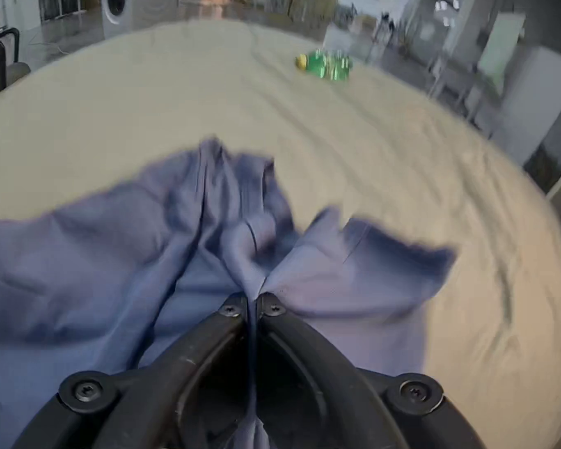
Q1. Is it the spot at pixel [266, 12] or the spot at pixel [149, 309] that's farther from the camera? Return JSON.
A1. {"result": "spot at pixel [266, 12]"}

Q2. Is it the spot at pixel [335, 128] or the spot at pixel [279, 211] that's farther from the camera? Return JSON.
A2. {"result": "spot at pixel [335, 128]"}

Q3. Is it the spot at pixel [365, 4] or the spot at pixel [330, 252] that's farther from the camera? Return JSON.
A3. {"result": "spot at pixel [365, 4]"}

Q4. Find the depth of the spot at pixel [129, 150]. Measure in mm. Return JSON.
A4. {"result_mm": 196}

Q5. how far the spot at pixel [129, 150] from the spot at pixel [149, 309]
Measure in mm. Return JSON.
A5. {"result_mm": 167}

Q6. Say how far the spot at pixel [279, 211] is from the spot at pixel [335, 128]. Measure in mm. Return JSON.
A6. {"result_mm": 205}

